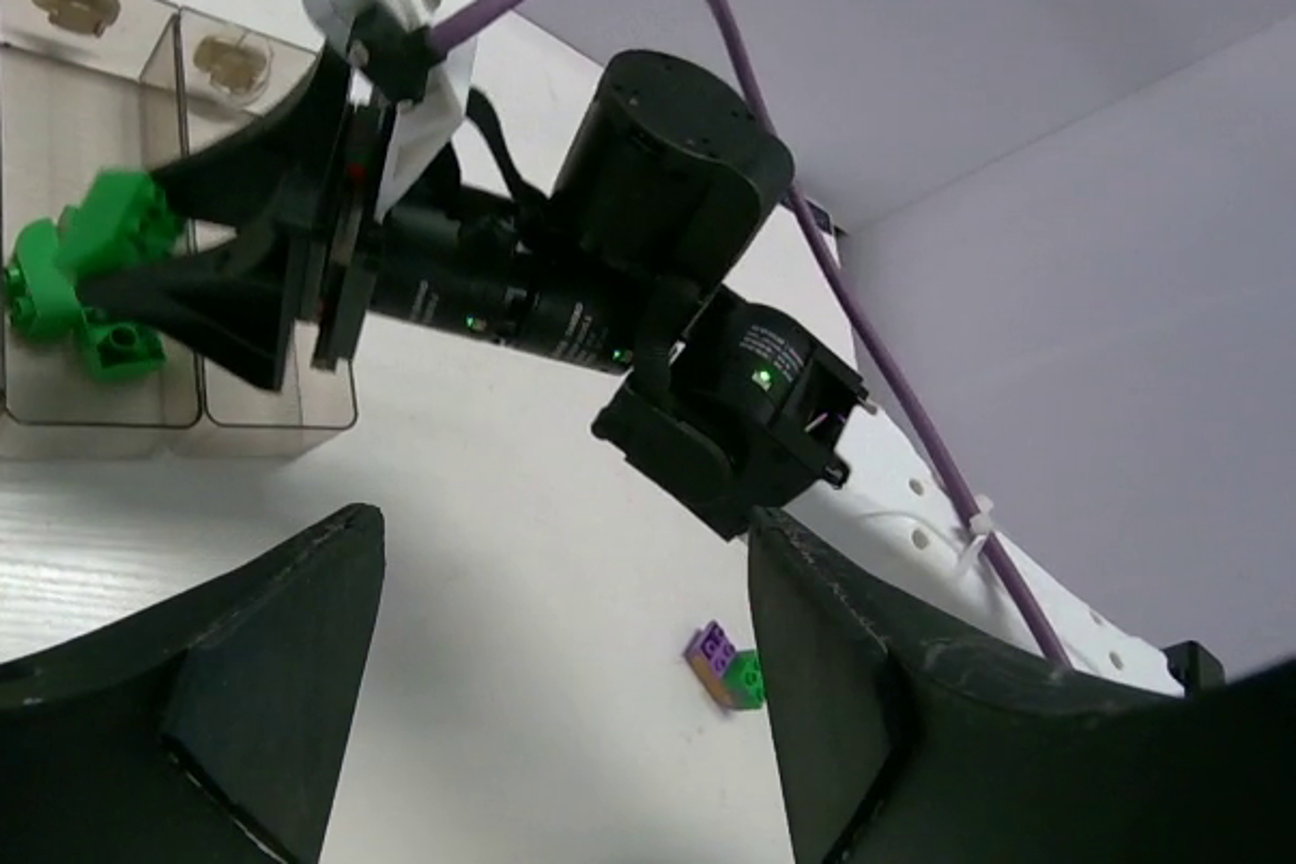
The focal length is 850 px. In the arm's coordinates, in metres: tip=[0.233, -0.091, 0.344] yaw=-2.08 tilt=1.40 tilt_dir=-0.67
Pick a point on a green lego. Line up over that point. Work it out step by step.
Green lego: pixel (123, 226)
Where the gripper would land: (60, 703)
Offset right in the picture ≈ -0.049 m, ignoring height (the point only appears right of the landing spot because of the viewpoint)
Offset up in the picture ≈ 0.164 m
Picture right, in the arm's axes = (cos(yaw), sin(yaw)) = (cos(-2.08), sin(-2.08)) = (-0.487, -0.873)
Picture up, in the arm's axes = (-sin(yaw), cos(yaw)) = (0.873, -0.487)
Move = offset right · picture right + offset up · picture up = -0.049 · (-0.487, -0.873) + 0.164 · (0.873, -0.487) = (0.167, -0.037) m
Target = tip + move = (0.233, -0.091) + (0.167, -0.037) = (0.400, -0.128) m
Distance to move = √(0.167² + (-0.037)²) = 0.171 m
Lined up to begin with (within 0.02 m)? 0.171 ≥ 0.02, so no
